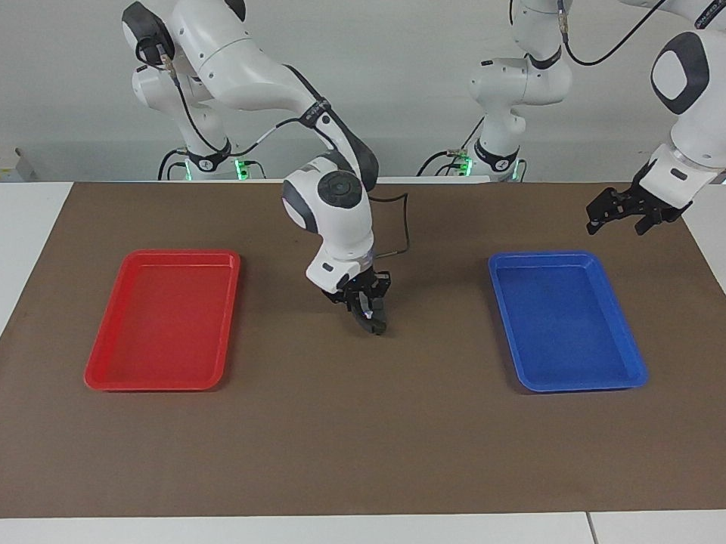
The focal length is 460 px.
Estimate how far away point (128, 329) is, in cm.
97.3
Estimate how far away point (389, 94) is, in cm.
174.8
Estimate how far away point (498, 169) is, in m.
1.328
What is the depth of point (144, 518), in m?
0.774
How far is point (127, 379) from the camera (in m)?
0.902
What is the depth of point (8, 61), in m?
1.569
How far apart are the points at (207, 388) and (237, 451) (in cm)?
13.6
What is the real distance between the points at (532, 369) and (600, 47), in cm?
128.4
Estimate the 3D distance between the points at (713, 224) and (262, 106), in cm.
115.8
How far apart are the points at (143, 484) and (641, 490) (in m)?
0.871
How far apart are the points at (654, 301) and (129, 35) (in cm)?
118.3
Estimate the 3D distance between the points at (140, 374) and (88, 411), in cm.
10.7
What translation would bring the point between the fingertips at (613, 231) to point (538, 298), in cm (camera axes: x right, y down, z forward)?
-4.5, 13.0, 22.1
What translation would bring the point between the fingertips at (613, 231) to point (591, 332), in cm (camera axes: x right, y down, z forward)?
4.9, 20.0, 17.2
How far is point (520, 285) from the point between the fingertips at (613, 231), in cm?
27.2
